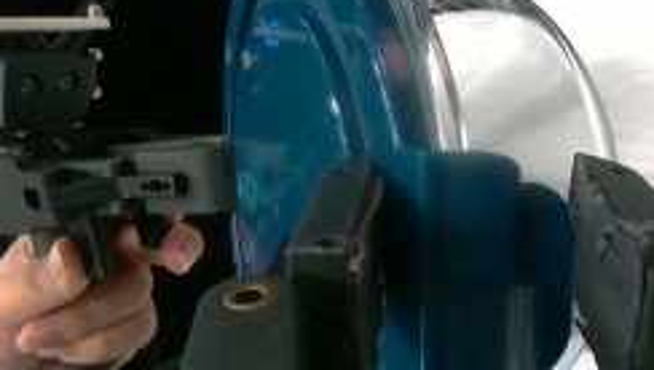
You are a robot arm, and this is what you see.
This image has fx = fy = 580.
Say the depth of the surface at (x=97, y=320). [centimetres]
=> 28.5
Report the depth value at the surface at (x=398, y=306). [centimetres]
=> 9.5
checking depth order, the surface at (x=612, y=274) or the surface at (x=41, y=258) nearer the camera?
=> surface at (x=612, y=274)
The surface at (x=612, y=274) is how far from the surface at (x=398, y=306), in centimetres?
=> 3.4
what is distance between the surface at (x=100, y=197) and the surface at (x=599, y=226)
[centimetres]
=> 19.1
How long would a straight line from the surface at (x=41, y=258) to the surface at (x=574, y=269) be, in centimetres?
=> 23.8
How do the surface at (x=574, y=269) and the surface at (x=100, y=197) compare, which is closer to the camera?
=> surface at (x=574, y=269)
distance camera the surface at (x=599, y=226)
[centimetres]
=> 8.3
